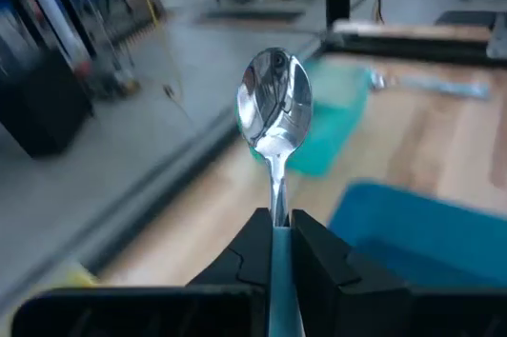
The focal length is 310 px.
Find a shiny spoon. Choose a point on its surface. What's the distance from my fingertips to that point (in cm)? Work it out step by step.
Where the fingertips would meet: at (281, 222), depth ≈ 11.0 cm
Shiny spoon: at (273, 89), depth ≈ 11.6 cm
Forward = object depth − fingertip depth = 11.6 − 11.0 = 0.6 cm
Right of the fingertips ≈ -0.2 cm
Down from the fingertips ≈ -4.9 cm
Distance = √(forward² + right² + down²) = √(0.6² + (-0.2)² + (-4.9)²) = 4.9 cm
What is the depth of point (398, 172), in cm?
37.1
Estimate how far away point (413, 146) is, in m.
0.401
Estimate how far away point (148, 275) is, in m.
0.323
